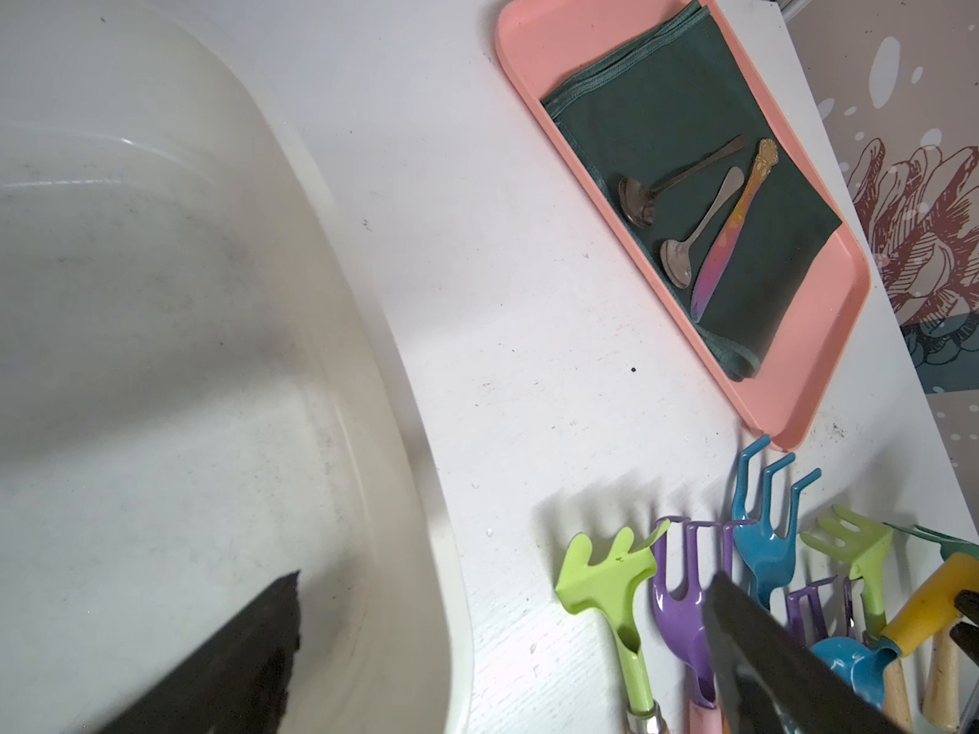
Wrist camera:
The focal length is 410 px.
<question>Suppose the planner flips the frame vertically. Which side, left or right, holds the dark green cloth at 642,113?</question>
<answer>right</answer>
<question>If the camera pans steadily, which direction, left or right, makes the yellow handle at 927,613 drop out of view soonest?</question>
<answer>left</answer>
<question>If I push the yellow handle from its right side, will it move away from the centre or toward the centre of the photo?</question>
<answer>toward the centre</answer>
